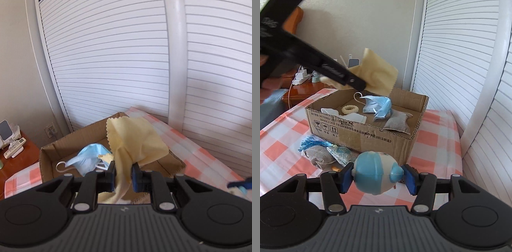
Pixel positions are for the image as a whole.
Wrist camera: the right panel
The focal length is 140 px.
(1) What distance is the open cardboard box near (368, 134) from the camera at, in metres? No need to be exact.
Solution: 0.27m
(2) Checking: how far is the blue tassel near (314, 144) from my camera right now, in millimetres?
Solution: 309mm
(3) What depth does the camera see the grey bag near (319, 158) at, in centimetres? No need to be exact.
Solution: 25cm
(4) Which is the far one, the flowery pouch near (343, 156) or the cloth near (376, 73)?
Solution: the flowery pouch
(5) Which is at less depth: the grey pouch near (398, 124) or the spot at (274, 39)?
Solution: the spot at (274, 39)
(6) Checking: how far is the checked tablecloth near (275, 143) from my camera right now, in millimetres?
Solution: 297mm
